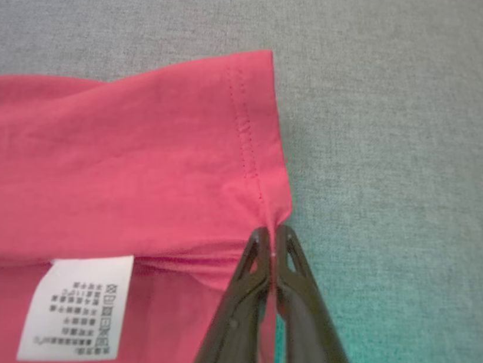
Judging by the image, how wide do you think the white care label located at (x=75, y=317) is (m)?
0.03 m
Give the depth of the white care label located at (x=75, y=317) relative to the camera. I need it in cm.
8 cm
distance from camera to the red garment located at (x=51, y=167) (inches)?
5 in
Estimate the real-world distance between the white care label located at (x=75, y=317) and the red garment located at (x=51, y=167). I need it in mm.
64 mm
